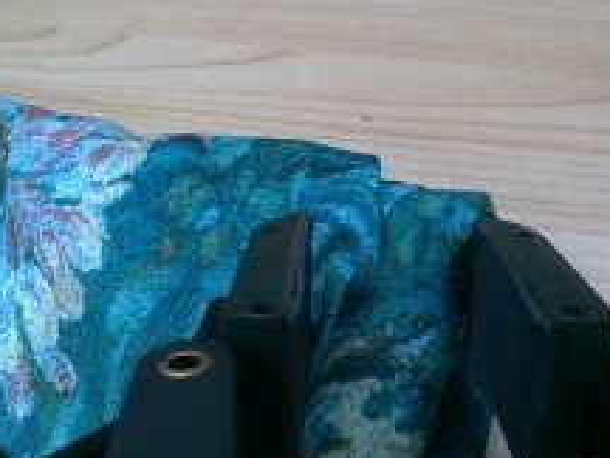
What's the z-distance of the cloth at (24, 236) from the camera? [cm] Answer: 16.0 centimeters
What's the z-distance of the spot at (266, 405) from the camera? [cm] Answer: 7.6 centimeters
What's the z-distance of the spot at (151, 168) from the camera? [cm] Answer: 16.3 centimeters
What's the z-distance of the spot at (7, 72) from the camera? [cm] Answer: 22.1 centimeters
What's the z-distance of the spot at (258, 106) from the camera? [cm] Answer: 18.3 centimeters
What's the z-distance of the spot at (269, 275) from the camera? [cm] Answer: 8.3 centimeters
